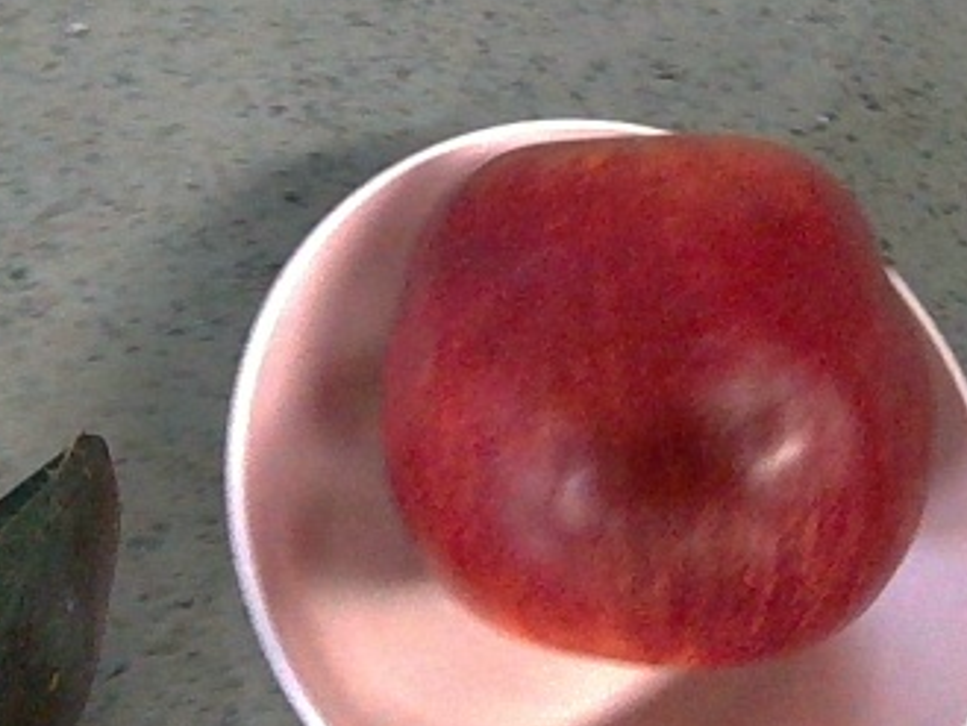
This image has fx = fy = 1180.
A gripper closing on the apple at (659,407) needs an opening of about 7.4 centimetres.
